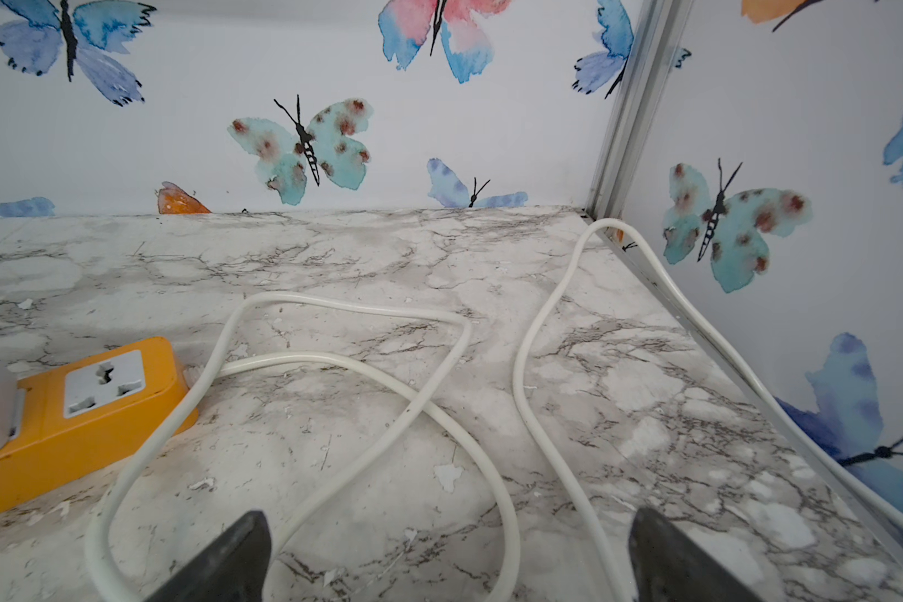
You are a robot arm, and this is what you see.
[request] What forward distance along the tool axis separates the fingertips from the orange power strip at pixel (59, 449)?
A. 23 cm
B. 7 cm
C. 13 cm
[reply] B. 7 cm
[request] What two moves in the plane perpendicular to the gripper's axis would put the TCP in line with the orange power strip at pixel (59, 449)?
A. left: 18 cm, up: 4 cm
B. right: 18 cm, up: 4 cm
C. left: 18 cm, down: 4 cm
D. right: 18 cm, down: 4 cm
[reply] C. left: 18 cm, down: 4 cm
